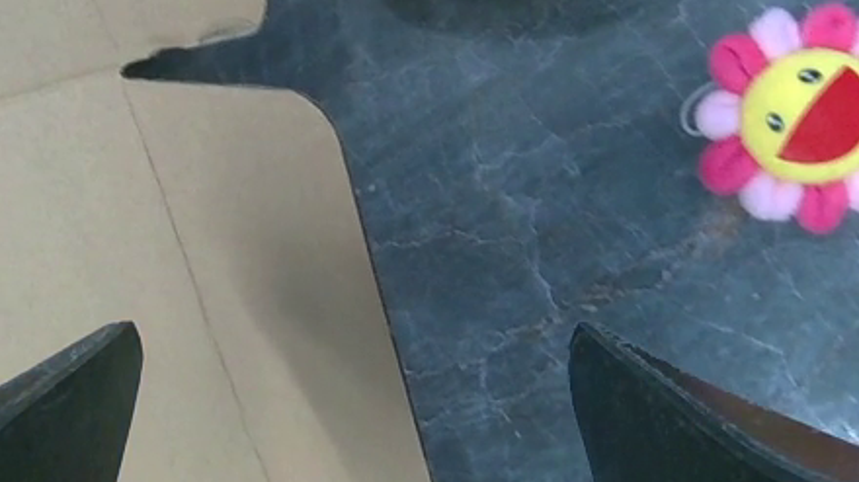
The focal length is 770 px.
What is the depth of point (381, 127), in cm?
30.7
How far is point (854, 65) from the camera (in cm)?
21.8
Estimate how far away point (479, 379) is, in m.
0.276
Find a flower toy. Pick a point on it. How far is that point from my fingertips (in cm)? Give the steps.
Where the fingertips would meet: at (353, 343), depth ≈ 14.9 cm
Flower toy: at (820, 108), depth ≈ 22.0 cm
Ahead = object depth - fingertip depth = 22.0 - 14.9 = 7.1 cm
Right of the fingertips ≈ 13.5 cm
Down from the fingertips ≈ -5.8 cm
Distance = √(ahead² + right² + down²) = √(7.1² + 13.5² + (-5.8)²) = 16.3 cm
